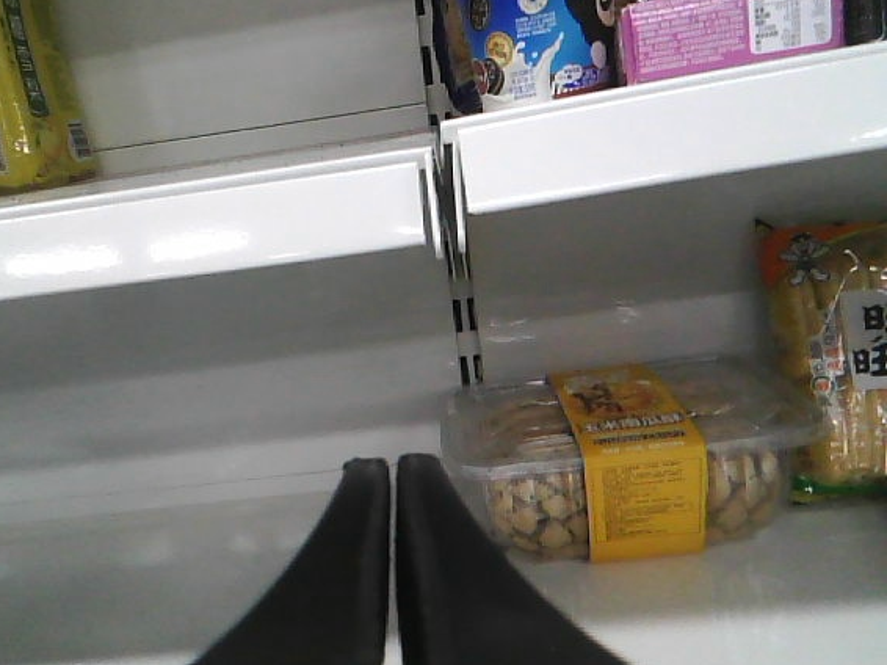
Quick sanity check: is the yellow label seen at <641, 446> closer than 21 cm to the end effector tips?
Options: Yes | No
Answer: No
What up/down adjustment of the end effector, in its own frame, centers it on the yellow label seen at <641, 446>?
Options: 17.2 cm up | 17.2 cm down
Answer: 17.2 cm down
